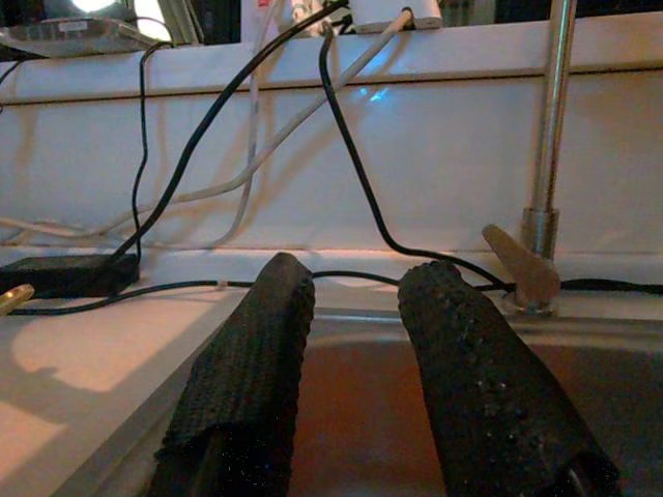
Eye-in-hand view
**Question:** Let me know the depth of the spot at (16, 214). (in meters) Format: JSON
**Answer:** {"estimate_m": 0.488}

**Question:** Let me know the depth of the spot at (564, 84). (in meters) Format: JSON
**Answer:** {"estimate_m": 0.321}

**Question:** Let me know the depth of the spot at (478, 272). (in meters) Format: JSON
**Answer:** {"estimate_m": 0.400}

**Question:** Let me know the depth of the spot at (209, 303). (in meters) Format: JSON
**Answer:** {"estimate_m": 0.405}

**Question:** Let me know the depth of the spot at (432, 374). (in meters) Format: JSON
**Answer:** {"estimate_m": 0.076}

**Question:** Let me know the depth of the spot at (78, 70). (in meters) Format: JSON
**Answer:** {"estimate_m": 0.409}

